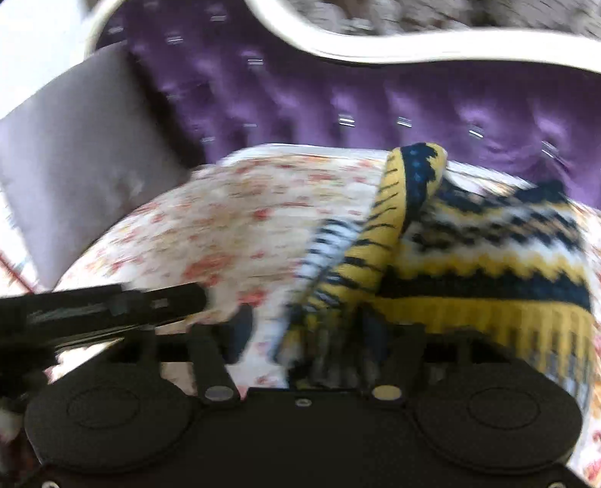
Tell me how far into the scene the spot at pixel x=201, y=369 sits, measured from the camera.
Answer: The camera is 6.5 centimeters from the spot at pixel x=201, y=369.
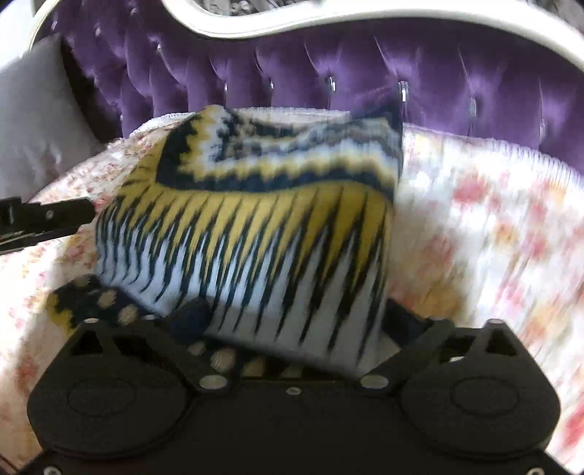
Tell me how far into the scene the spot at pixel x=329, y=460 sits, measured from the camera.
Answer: The camera is 3.5 centimeters from the spot at pixel x=329, y=460.
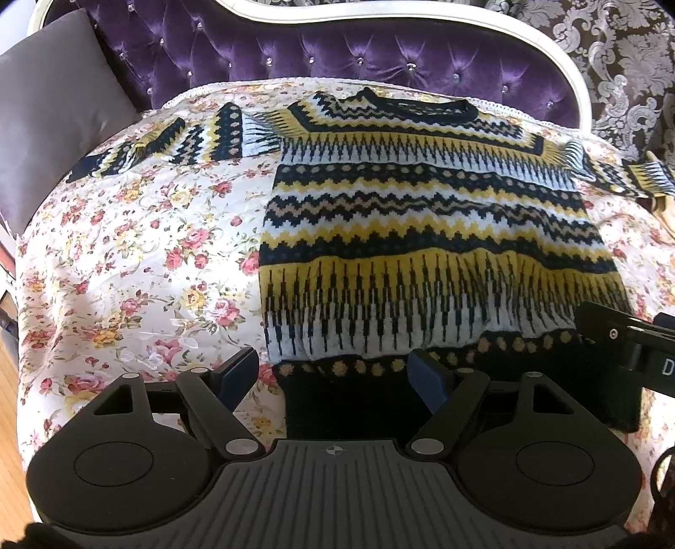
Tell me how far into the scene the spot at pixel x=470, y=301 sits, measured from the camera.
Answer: The camera is 23.4 centimeters from the spot at pixel x=470, y=301.
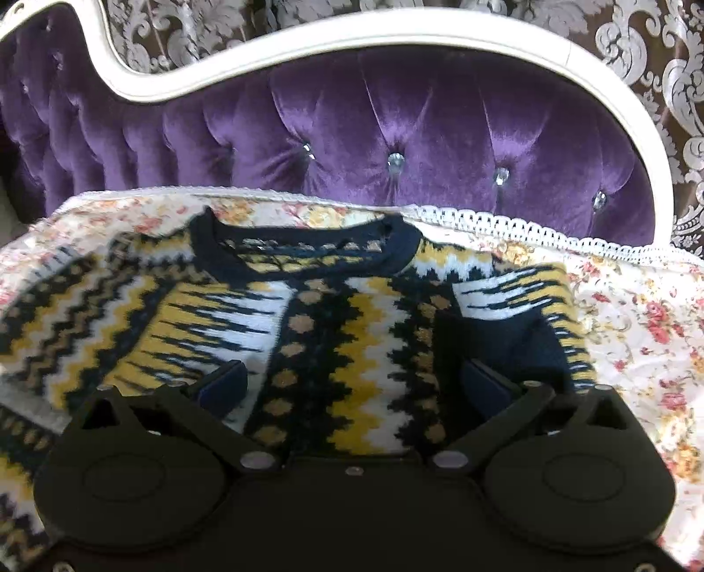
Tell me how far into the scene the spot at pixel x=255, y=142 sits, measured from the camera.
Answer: The camera is 30.1 centimeters from the spot at pixel x=255, y=142.
